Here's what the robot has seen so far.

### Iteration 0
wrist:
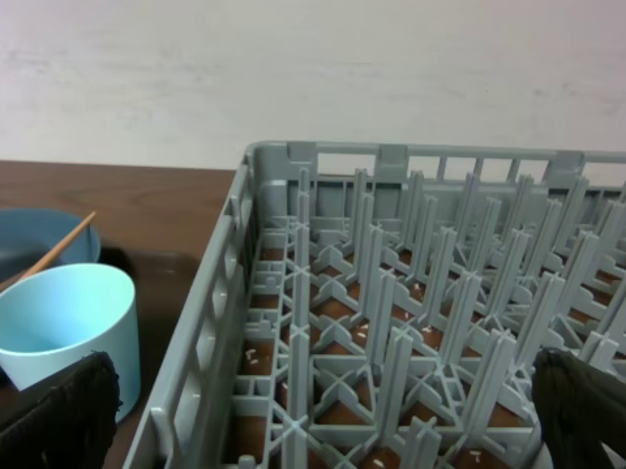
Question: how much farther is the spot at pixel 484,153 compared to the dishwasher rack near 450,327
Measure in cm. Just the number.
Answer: 11.1

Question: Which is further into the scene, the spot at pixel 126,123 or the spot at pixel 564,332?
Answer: spot at pixel 126,123


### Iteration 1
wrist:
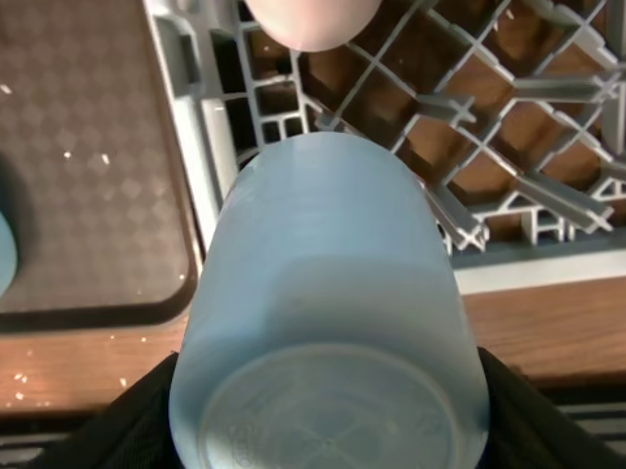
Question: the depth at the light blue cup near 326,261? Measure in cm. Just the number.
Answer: 7.4

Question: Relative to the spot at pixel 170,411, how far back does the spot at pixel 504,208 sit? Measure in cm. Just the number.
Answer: 17.9


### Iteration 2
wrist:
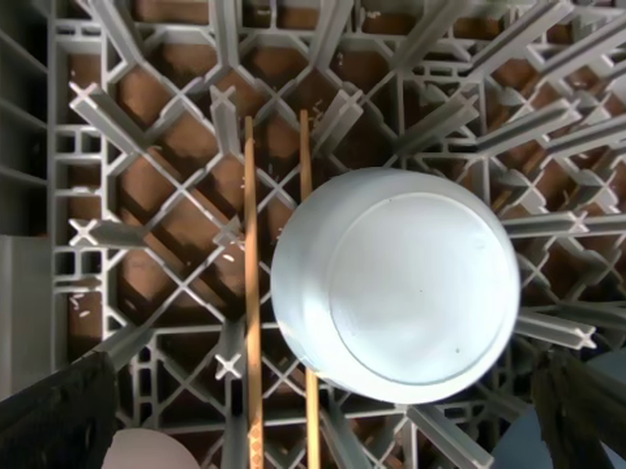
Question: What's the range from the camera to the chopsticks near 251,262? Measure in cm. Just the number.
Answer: 23.5

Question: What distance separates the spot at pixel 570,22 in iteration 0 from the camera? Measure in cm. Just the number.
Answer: 49.0


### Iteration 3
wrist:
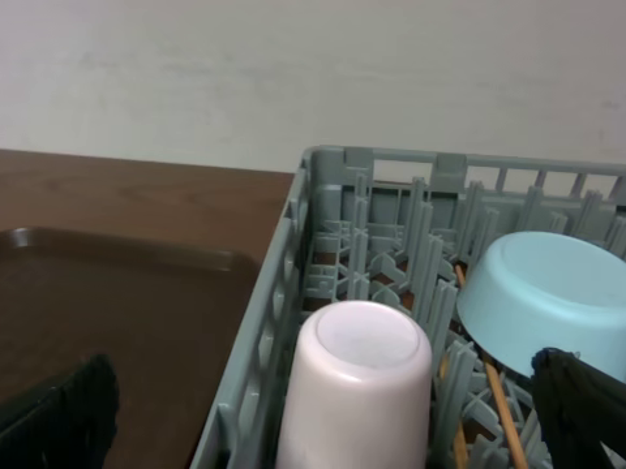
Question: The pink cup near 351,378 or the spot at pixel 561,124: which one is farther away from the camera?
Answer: spot at pixel 561,124

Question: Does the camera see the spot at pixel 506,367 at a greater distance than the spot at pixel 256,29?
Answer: no

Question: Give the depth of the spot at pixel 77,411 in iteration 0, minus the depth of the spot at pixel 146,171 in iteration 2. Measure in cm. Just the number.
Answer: -17.0

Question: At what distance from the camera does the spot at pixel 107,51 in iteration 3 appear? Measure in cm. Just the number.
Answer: 57.7

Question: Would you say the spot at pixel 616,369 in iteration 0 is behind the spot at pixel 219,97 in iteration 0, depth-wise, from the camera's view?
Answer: no

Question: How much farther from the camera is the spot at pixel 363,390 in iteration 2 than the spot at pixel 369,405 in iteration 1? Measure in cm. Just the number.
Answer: 10.9

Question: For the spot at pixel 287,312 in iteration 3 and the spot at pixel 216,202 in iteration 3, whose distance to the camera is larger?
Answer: spot at pixel 216,202 in iteration 3

